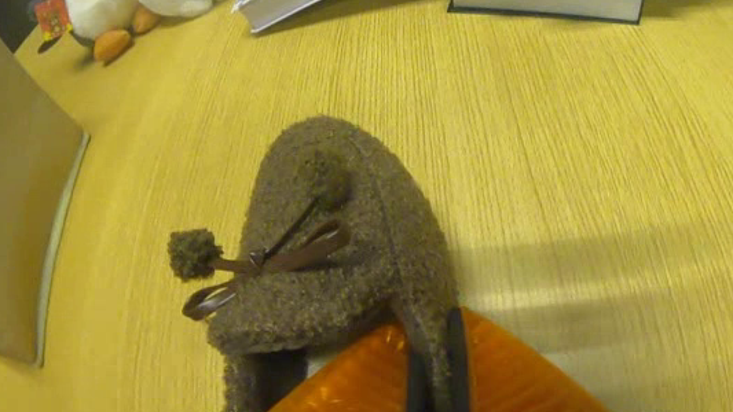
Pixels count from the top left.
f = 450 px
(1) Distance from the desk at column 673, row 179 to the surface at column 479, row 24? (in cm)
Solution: 20.1
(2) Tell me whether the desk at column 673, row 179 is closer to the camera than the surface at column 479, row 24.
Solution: Yes.
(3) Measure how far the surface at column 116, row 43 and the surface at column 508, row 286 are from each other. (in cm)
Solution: 51.1
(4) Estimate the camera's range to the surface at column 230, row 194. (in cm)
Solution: 30.6
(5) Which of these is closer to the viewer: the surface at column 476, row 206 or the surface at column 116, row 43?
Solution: surface at column 476, row 206
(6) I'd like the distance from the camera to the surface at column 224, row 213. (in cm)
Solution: 29.9
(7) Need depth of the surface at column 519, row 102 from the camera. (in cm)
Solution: 27.0
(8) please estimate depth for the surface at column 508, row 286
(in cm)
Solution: 22.0
